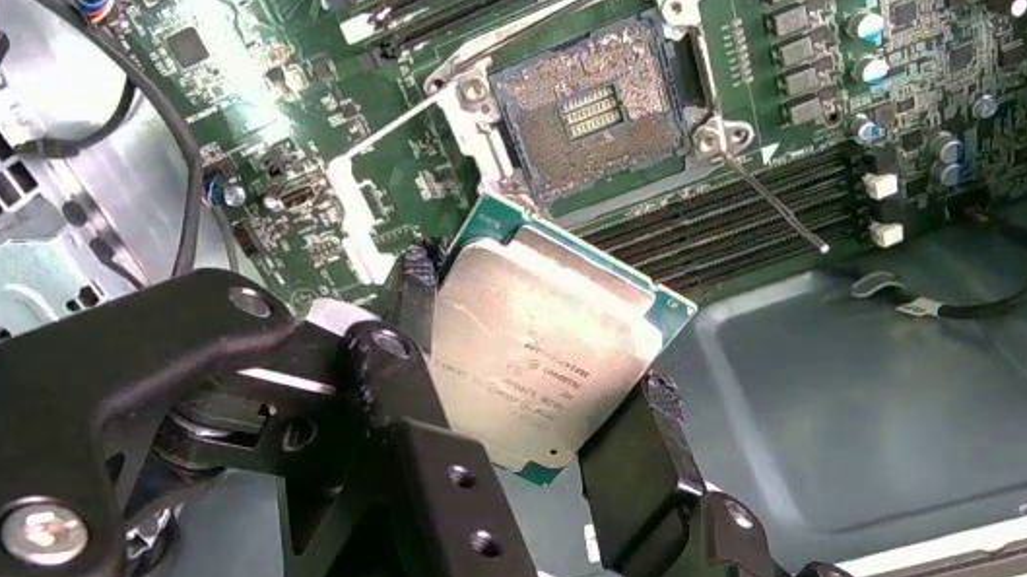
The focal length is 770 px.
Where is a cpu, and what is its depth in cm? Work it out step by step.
Position in the image: (552, 331)
Edges: (435, 293), (625, 399)
Size in pixels = sqrt((625 - 435)**2 + (399 - 293)**2) = 218 px
Actual size ~ 4.3 cm
Depth = focal length * actual size / size in pixels = 770 * 4.3 / 218 = 15.2 cm
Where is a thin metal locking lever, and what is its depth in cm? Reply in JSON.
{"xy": [793, 220], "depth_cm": 28.7}
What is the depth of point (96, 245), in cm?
31.2
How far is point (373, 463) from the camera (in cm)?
9.3
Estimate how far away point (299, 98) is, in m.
0.27
